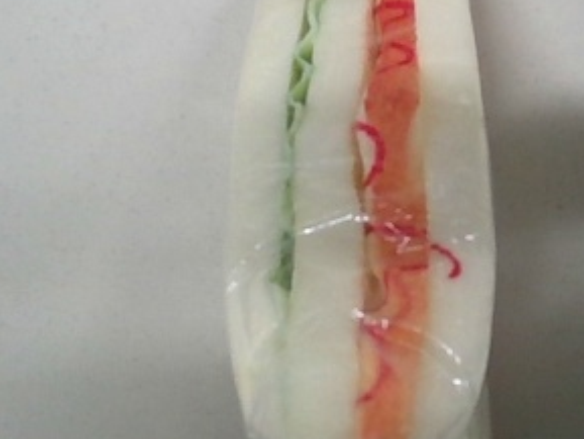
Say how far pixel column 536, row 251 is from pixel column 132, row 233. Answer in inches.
4.5

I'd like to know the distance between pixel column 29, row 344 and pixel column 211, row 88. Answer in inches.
4.0

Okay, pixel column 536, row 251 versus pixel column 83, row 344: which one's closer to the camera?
pixel column 536, row 251

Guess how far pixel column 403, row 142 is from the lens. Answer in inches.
5.6

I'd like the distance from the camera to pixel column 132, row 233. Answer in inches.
9.3

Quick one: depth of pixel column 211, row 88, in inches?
8.6

